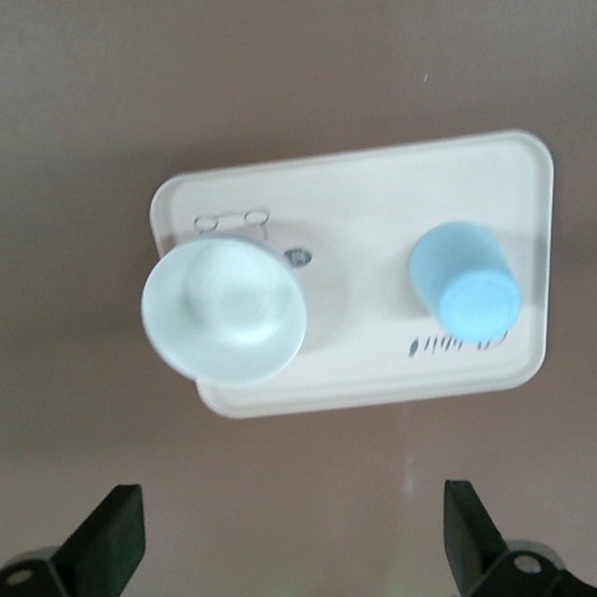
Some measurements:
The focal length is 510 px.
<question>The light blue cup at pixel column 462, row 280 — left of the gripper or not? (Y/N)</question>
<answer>N</answer>
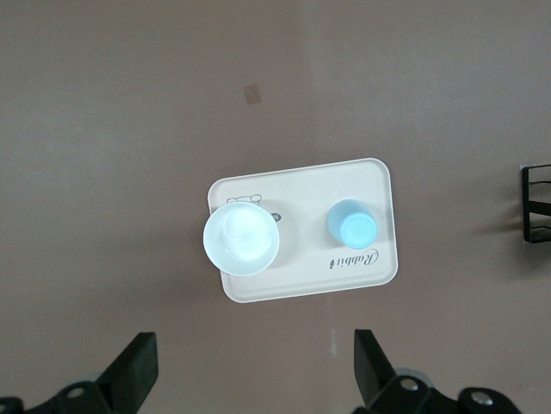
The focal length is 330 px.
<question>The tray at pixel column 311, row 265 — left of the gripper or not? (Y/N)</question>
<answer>N</answer>
